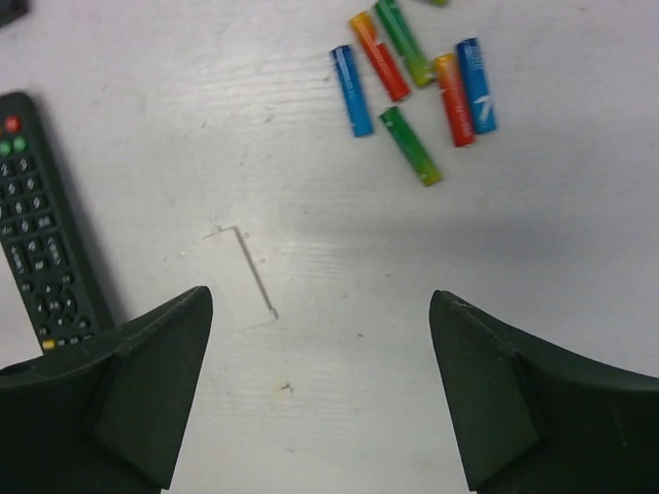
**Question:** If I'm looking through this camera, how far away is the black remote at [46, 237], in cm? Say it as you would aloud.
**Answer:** twenty-three centimetres

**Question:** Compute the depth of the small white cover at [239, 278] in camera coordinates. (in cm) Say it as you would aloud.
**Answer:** twenty-four centimetres

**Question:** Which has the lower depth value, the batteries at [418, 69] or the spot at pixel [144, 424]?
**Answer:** the spot at pixel [144, 424]

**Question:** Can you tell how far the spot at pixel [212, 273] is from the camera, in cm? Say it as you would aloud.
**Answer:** twenty-four centimetres

